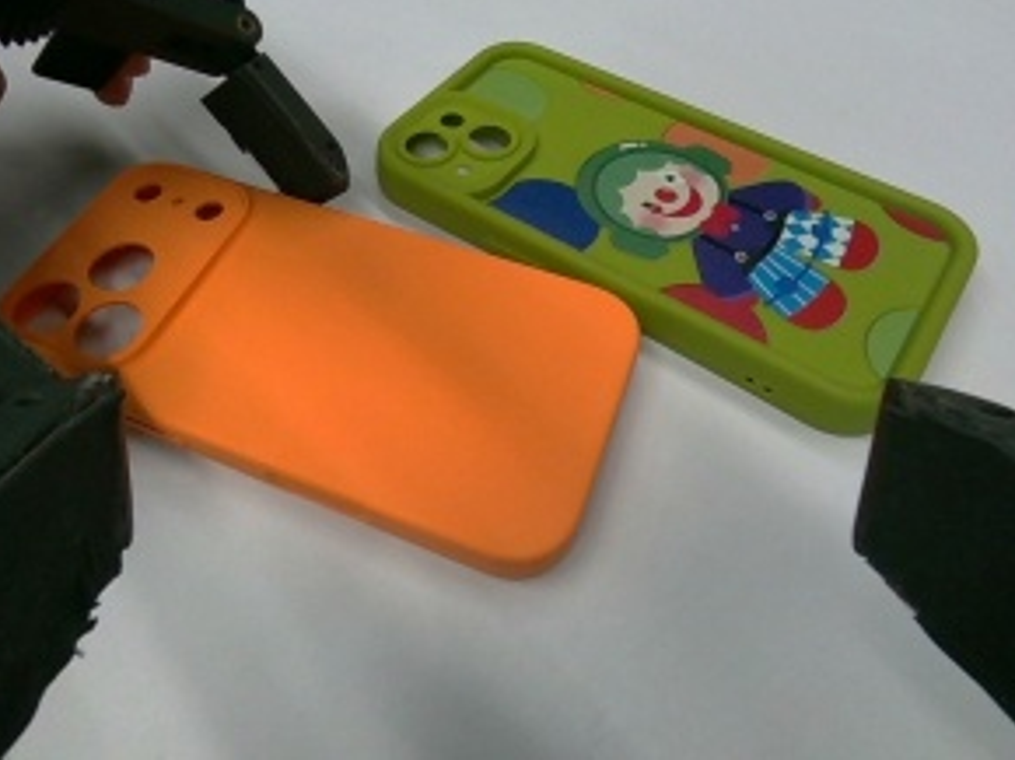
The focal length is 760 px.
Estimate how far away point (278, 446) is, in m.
0.17
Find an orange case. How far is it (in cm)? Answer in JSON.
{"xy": [369, 362], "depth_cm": 17.7}
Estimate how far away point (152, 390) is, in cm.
17.4
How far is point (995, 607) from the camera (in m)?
0.08
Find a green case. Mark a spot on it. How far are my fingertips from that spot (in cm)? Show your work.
Where the fingertips would meet: pixel (476, 384), depth ~ 11.2 cm
Green case: pixel (785, 267), depth ~ 19.0 cm
Forward = object depth - fingertip depth = 19.0 - 11.2 = 7.8 cm
Right of the fingertips ~ 8.3 cm
Down from the fingertips ~ -2.4 cm
Total distance = sqrt(forward**2 + right**2 + down**2) = sqrt(7.8**2 + 8.3**2 + (-2.4)**2) = 11.6 cm
